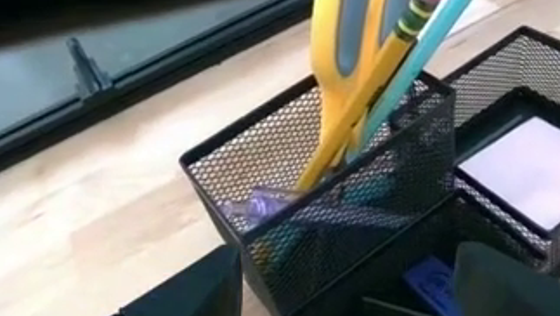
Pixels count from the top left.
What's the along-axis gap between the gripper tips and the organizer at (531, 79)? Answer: approximately 22.8 cm
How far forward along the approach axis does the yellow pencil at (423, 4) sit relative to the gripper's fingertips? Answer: approximately 7.3 cm
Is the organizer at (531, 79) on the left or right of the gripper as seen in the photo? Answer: right
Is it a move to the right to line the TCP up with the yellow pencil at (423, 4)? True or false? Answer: true
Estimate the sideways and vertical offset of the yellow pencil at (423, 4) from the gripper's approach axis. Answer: right: 2.5 cm; up: 4.6 cm
